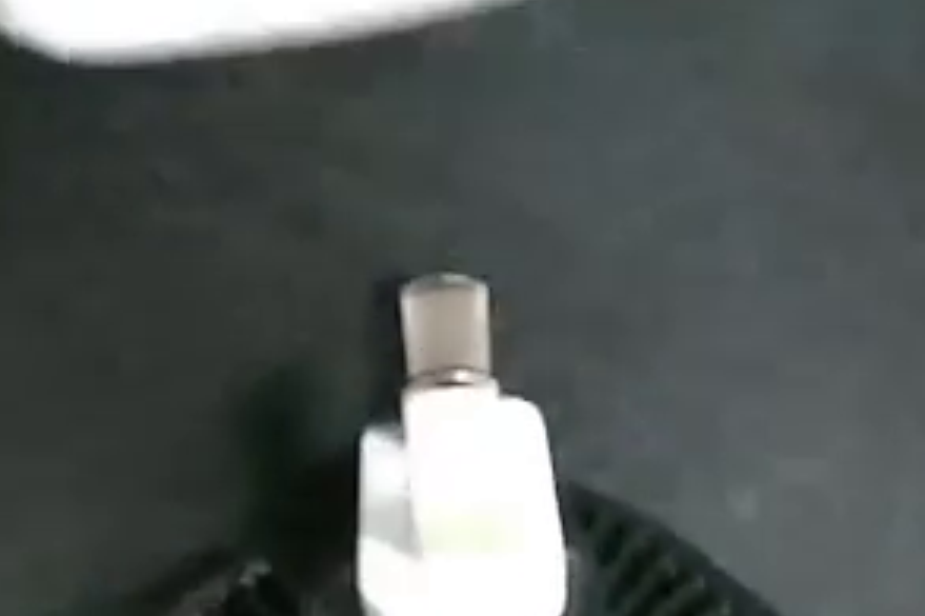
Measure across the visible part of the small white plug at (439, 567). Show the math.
Real span ≈ 1.6 cm
Endpoints: (358, 567), (566, 567)
Apparent span = 566 - 358 = 208 px
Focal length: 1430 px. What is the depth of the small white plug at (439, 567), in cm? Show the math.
Depth = focal length · real span / apparent span = 1430 · 1.6 / 208 = 11.0 cm
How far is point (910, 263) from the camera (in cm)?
13.3
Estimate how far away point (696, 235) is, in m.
0.12
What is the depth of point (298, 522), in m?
0.11
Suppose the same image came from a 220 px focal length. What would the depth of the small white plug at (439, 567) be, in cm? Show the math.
Depth = focal length · real span / apparent span = 220 · 1.6 / 208 = 1.7 cm
